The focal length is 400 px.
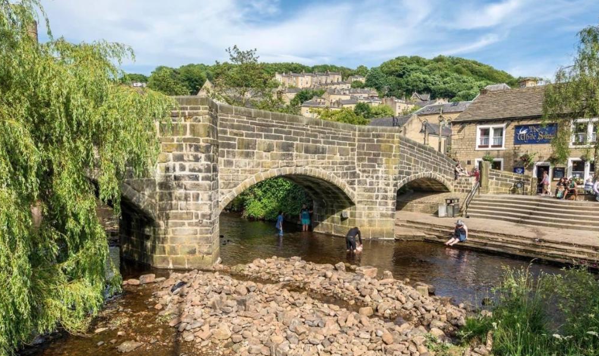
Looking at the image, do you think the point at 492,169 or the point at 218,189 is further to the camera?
the point at 492,169

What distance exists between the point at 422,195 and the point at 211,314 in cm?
1660

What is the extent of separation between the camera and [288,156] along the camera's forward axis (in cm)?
1357

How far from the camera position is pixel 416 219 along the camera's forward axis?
58.8 ft

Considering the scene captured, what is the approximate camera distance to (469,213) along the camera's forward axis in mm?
18859

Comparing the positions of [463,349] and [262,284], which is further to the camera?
[262,284]

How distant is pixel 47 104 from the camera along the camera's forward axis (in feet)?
19.7

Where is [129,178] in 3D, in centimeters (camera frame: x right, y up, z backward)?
(-444, -2, -1054)

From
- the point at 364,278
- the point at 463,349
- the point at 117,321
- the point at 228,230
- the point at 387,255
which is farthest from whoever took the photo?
the point at 228,230

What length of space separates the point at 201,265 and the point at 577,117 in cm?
1718

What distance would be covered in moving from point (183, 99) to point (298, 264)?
5.70 meters

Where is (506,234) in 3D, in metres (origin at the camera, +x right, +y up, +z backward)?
(7.54, -2.06, -14.29)

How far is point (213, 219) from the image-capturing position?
11.4m

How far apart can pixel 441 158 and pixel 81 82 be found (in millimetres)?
17186

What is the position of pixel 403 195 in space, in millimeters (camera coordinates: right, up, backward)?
(6003, -1003, -22909)

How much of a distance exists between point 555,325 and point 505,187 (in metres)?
17.6

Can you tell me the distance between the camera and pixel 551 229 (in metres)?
15.2

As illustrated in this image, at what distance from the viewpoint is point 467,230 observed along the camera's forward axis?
15.2 meters

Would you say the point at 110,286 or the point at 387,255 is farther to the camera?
the point at 387,255

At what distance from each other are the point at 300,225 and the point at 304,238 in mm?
2605

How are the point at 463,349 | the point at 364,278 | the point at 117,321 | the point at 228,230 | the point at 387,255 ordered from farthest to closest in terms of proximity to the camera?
the point at 228,230, the point at 387,255, the point at 364,278, the point at 117,321, the point at 463,349

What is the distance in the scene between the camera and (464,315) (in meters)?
7.99

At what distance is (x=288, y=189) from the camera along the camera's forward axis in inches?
848
